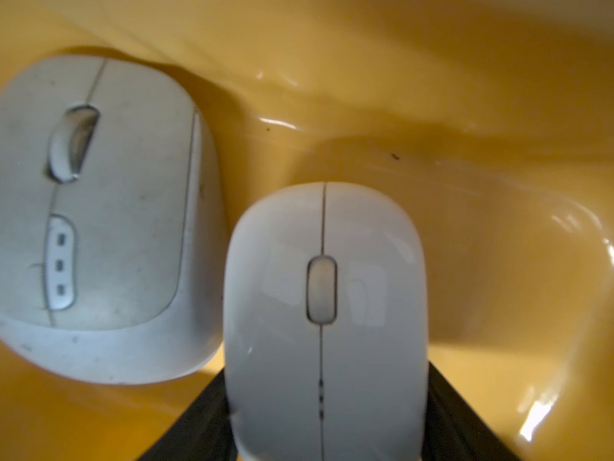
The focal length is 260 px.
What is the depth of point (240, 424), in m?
0.070
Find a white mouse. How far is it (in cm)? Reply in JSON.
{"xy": [326, 303], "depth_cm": 6.9}
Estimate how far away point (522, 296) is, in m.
0.100
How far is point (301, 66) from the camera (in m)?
0.065
